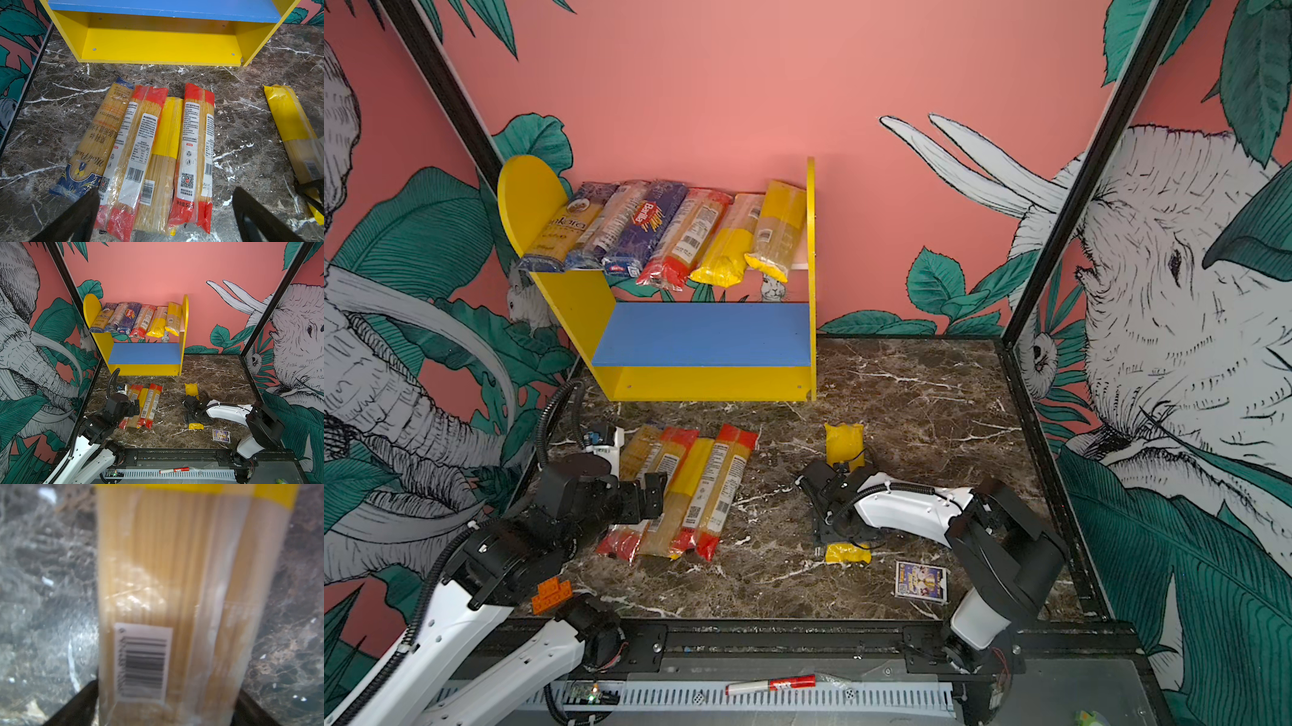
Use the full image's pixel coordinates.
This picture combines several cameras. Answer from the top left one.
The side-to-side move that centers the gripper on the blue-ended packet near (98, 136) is 14 cm left.
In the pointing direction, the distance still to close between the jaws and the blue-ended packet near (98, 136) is 17 cm.
